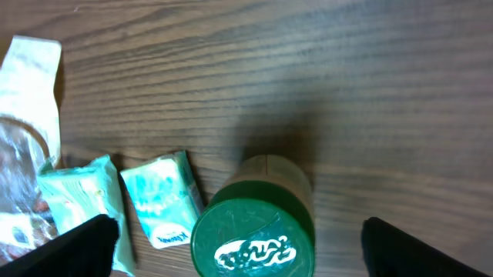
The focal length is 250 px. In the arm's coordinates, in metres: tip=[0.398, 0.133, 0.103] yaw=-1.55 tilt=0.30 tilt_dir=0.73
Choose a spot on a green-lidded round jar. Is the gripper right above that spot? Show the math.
Green-lidded round jar: pixel (252, 241)
Spot straight below the gripper: (256, 194)
Gap right in the picture ≈ -0.001 m
Gap up in the picture ≈ -0.022 m
Picture right, in the arm's axes = (cos(yaw), sin(yaw)) = (cos(-1.55), sin(-1.55)) = (0.021, -1.000)
Picture up, in the arm's axes = (-sin(yaw), cos(yaw)) = (1.000, 0.021)
Move = gap right × picture right + gap up × picture up = -0.001 × (0.021, -1.000) + (-0.022) × (1.000, 0.021) = (-0.022, 0.001) m
New position = tip + move = (0.398, 0.133) + (-0.022, 0.001) = (0.376, 0.134) m
Length of the move = √((-0.022)² + 0.001²) = 0.022 m
Lined up (within 0.02 m)? 0.022 ≥ 0.02, so no
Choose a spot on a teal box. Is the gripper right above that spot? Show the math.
Teal box: pixel (159, 181)
Spot straight below the gripper: (256, 194)
Gap right in the picture ≈ -0.085 m
Gap up in the picture ≈ -0.021 m (measured in the arm's xy plane; from this camera angle, the point appears above the landing spot)
Picture right, in the arm's axes = (cos(yaw), sin(yaw)) = (cos(-1.55), sin(-1.55)) = (0.021, -1.000)
Picture up, in the arm's axes = (-sin(yaw), cos(yaw)) = (1.000, 0.021)
Move = gap right × picture right + gap up × picture up = -0.085 × (0.021, -1.000) + (-0.021) × (1.000, 0.021) = (-0.023, 0.085) m
New position = tip + move = (0.398, 0.133) + (-0.023, 0.085) = (0.375, 0.218) m
Length of the move = √((-0.023)² + 0.085²) = 0.088 m
Lined up (within 0.02 m)? 0.088 ≥ 0.02, so no
